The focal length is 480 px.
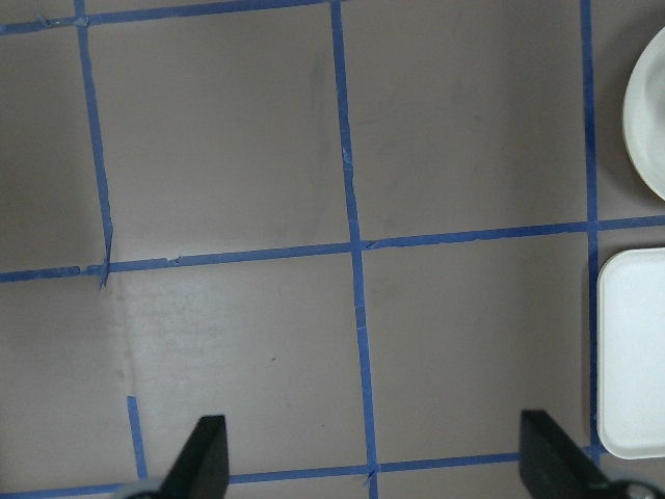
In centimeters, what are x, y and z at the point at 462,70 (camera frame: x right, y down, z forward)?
(12.4, -17.3, 46.7)

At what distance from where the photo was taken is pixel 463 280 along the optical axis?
49.4 cm

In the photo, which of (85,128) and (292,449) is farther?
(292,449)

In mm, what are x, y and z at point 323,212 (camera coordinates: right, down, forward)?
(-11, -37, 485)

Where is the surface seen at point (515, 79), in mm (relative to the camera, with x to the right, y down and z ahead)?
(176, -165, 468)

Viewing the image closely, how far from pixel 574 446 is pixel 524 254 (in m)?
0.39

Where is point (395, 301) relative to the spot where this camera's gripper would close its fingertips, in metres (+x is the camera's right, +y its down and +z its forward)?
(0.051, -0.004, 0.337)

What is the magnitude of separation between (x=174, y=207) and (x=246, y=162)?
0.09 m

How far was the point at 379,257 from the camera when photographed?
1.610 ft

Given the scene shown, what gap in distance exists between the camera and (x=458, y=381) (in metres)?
0.51

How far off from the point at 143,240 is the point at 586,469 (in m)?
0.46

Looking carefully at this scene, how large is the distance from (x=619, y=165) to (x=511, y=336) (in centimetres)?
20.1

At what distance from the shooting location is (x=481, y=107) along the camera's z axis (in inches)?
18.57

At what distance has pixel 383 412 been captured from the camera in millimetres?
512

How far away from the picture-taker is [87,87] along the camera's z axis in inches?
18.46

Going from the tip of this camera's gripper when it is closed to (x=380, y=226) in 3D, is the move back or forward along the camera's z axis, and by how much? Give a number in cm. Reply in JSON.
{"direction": "forward", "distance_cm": 32.6}

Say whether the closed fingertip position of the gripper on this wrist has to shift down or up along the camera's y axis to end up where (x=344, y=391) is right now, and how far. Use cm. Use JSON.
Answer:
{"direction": "down", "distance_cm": 9.2}

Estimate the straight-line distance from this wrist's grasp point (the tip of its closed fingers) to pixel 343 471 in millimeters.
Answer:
404

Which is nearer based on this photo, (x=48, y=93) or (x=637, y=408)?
(x=48, y=93)

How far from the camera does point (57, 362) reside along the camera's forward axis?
504 mm

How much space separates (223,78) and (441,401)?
39.6 centimetres

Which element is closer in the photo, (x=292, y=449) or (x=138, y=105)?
(x=138, y=105)

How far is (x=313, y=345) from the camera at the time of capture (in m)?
0.50

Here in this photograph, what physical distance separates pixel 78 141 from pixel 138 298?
6.54 inches

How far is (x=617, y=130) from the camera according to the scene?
47.4 centimetres
